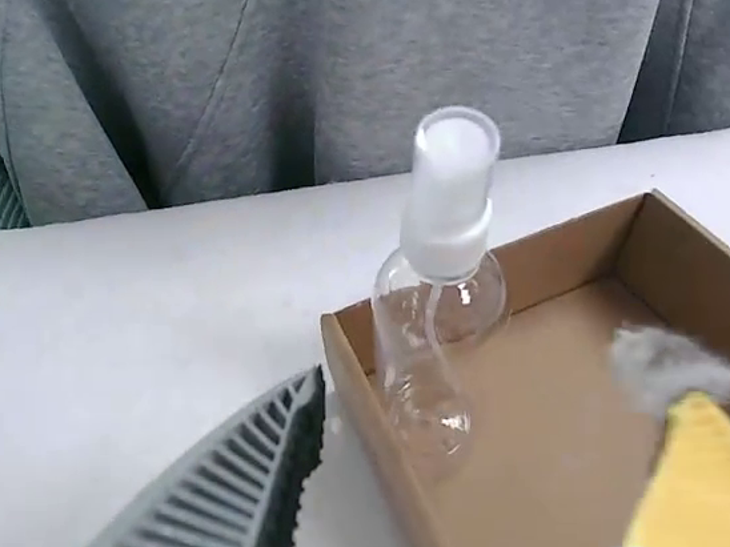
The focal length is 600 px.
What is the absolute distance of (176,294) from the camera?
29.2 centimetres

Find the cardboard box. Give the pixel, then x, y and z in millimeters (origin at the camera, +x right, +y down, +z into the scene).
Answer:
(568,477), at (76, 77, 228)

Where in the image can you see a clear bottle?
(436, 330)

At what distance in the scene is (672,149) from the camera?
348mm

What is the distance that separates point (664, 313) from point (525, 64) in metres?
0.145

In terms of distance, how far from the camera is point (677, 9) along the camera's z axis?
0.336m

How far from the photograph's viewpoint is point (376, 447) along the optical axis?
211mm

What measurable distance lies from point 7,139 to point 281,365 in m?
0.217

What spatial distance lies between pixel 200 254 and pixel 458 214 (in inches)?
7.28

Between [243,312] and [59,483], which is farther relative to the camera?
[243,312]

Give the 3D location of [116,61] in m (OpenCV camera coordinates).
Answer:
(-0.137, -0.117, 0.332)

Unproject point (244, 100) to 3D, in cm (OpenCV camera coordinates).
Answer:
(-6.9, -9.9, 34.3)

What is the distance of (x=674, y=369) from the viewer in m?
0.256

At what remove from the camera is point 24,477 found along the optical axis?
9.30 inches

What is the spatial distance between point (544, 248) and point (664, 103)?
0.193 meters

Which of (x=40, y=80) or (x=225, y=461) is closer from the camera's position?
(x=225, y=461)

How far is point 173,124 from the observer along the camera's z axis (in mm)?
357

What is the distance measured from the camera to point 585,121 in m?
0.348

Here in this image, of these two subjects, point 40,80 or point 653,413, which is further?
point 40,80
